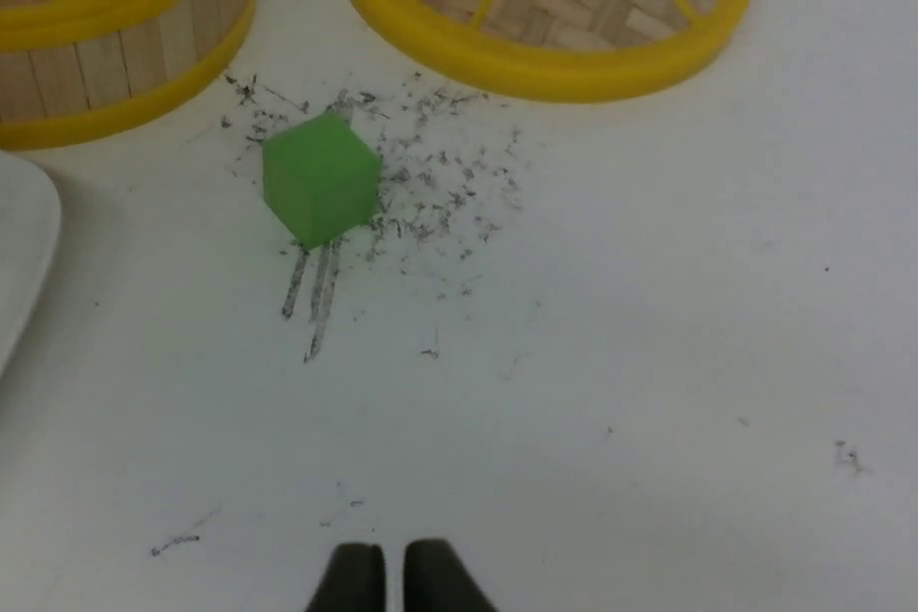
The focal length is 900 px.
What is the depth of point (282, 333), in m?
0.347
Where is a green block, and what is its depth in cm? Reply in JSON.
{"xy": [323, 166], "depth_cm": 34.9}
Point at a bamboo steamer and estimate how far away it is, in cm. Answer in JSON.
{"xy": [17, 73], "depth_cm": 35.6}
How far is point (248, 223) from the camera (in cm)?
37.5
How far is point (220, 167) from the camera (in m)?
0.391
